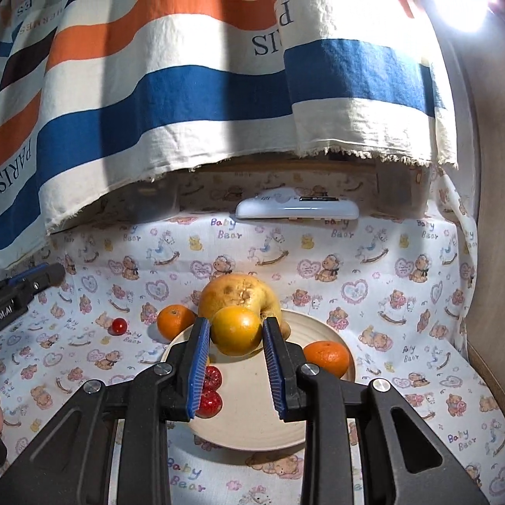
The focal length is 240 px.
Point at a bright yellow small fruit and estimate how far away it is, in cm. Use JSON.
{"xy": [236, 326], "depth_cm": 11.9}
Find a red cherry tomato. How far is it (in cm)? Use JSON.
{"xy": [211, 404], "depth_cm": 17.7}
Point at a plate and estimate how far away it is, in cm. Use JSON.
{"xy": [247, 423], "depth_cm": 17.1}
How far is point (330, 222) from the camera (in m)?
0.253
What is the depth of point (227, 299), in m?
0.226
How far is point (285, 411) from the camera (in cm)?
6.2
